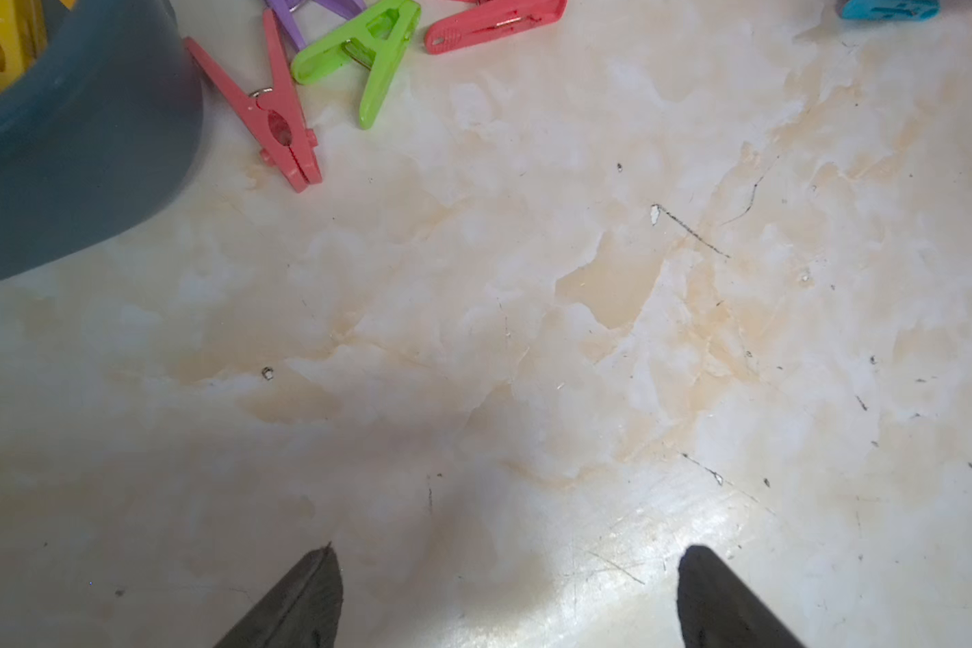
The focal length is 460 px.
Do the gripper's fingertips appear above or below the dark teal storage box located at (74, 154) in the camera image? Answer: The gripper's fingertips appear below the dark teal storage box located at (74, 154) in the camera image.
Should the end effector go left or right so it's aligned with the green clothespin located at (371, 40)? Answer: The green clothespin located at (371, 40)? left.
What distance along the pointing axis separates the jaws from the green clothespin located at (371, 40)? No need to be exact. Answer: 0.12 m in the pointing direction.
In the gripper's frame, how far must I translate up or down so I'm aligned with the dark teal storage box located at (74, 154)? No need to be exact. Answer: It's 0.07 m up.
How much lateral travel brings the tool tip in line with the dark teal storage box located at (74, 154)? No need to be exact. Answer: It comes to 0.09 m left.
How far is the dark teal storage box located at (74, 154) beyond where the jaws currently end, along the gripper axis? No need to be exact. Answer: 0.04 m along the approach axis.
